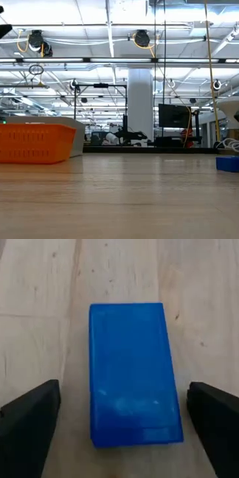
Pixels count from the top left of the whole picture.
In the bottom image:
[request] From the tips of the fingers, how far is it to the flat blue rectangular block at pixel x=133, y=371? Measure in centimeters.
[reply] 1.6 centimeters.
